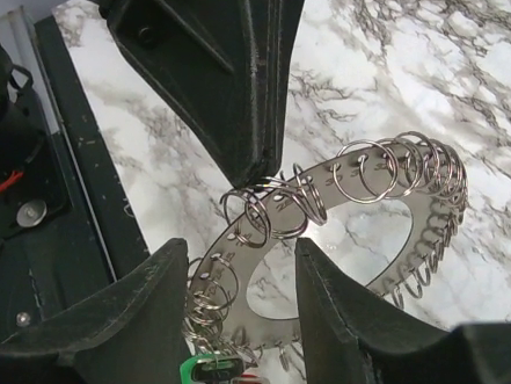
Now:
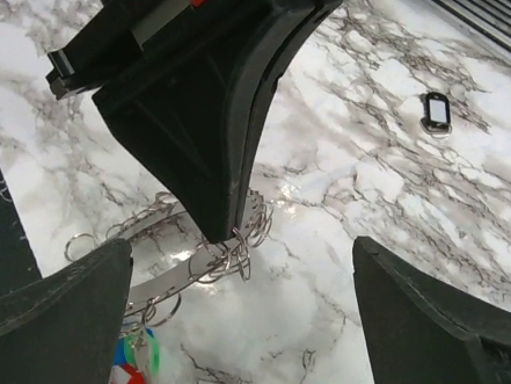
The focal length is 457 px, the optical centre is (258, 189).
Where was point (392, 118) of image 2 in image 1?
[502, 113]
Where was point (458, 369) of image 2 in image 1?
on the gripper
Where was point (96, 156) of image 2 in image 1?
[203, 171]
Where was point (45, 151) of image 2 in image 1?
[159, 168]
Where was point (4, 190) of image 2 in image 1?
[127, 207]
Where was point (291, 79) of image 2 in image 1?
[389, 76]
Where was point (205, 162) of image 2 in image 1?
moved
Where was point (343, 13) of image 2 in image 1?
out of view
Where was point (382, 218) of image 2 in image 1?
[490, 228]
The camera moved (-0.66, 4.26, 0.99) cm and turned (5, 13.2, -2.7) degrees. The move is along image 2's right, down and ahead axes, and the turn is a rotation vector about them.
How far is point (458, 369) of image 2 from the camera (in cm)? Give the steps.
In image 1: it moves with the camera, so can't triangulate
Estimated depth ~ 7.1 cm
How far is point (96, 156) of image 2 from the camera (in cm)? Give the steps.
In image 1: (203, 171)
Lens distortion: small
With the camera's turn undone = (203, 171) rotated by (-5, -13.2, 2.7) degrees = (91, 206)
Shift in y = 206 - 156 = 50 px
Pixels from centre = 206 - 189 = 17 px
Depth = (focal length * move down - pixels from centre * move ahead) / shift = (457 * 4.26 - 17 * 0.99) / 50 = (1946.82 - 16.83) / 50 = 1929.99 / 50 = 38.6 cm
